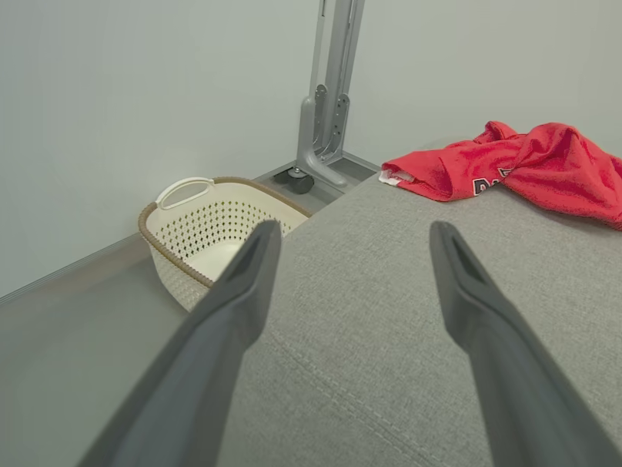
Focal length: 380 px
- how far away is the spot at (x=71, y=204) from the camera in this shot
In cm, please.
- About 58.7 cm from the camera.
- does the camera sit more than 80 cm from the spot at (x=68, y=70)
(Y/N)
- N.
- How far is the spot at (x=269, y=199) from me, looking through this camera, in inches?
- It's roughly 28.8 in from the lens.
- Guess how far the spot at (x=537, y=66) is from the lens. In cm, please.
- Looks like 69.8 cm.
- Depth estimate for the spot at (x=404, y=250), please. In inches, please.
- Somewhere near 12.4 in.
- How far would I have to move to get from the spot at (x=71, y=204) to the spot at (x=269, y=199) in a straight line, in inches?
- 12.5 in
